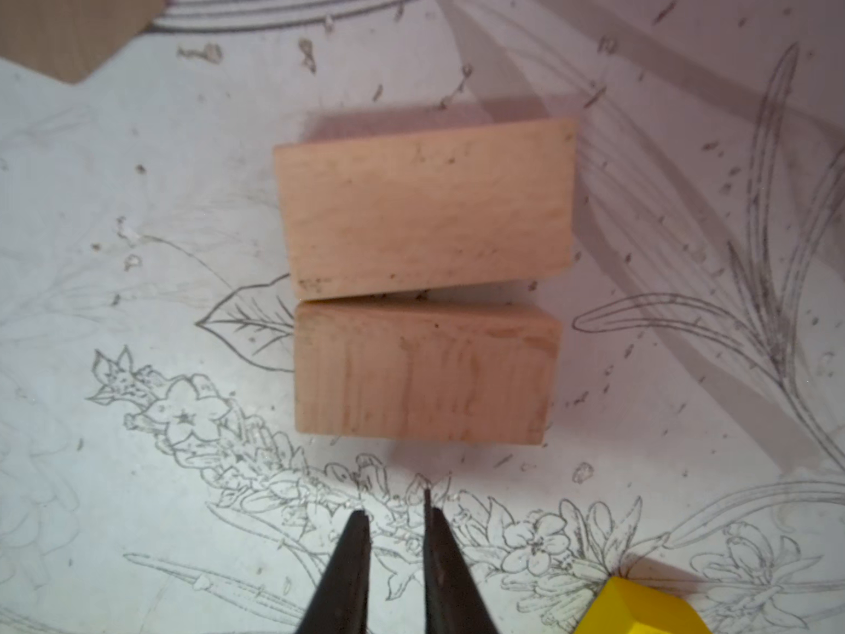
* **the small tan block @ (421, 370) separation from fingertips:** 0.04 m
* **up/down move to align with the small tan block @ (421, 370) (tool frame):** 0.04 m up
